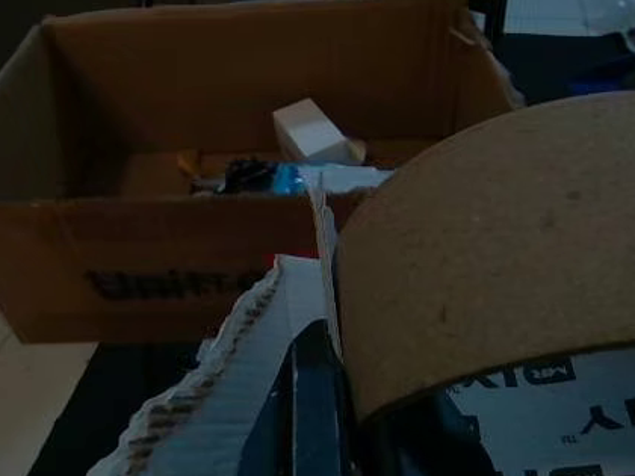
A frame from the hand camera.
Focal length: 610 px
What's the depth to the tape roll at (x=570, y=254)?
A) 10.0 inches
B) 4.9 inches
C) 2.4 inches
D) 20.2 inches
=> C
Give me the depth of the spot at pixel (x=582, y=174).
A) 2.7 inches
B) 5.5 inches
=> A
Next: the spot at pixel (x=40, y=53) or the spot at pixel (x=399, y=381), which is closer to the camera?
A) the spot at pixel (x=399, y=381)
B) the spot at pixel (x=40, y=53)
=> A
